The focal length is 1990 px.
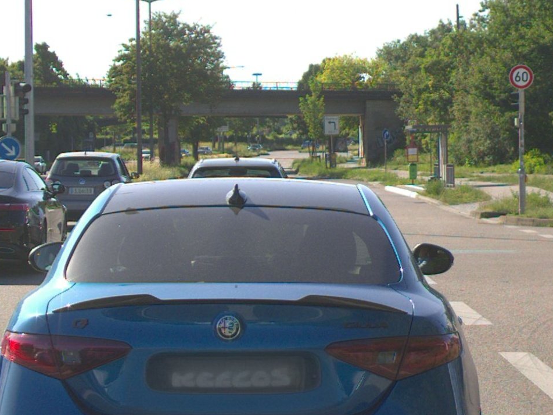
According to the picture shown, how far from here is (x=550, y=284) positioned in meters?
23.7

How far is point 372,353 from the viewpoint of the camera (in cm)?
647

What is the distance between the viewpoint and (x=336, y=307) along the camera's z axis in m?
6.61

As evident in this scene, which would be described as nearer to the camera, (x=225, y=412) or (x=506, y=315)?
(x=225, y=412)

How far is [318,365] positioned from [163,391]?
51 cm

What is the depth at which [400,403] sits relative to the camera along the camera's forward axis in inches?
257

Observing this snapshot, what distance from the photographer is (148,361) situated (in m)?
6.44

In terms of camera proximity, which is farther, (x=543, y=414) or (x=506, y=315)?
(x=506, y=315)

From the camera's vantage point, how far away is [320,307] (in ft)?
21.6

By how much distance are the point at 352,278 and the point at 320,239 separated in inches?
22.6

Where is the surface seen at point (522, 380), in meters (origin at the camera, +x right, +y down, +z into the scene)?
(1.67, 1.16, 13.48)

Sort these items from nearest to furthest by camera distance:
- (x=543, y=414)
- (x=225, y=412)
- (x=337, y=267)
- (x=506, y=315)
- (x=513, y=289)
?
(x=225, y=412), (x=337, y=267), (x=543, y=414), (x=506, y=315), (x=513, y=289)

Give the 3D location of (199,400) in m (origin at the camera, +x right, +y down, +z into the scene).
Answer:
(-0.25, 0.63, 6.56)

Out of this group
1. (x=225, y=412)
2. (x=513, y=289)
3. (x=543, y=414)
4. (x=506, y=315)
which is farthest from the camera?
(x=513, y=289)

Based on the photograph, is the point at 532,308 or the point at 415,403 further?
the point at 532,308

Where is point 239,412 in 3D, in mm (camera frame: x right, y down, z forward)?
(-118, 658, 6449)

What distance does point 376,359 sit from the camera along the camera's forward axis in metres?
6.46

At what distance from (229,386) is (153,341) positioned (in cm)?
29

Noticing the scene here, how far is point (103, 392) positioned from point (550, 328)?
1131 cm

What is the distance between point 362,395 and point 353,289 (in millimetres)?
484

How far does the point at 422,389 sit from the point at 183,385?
30.6 inches

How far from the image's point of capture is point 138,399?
6478 mm

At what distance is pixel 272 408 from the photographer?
6.54 meters
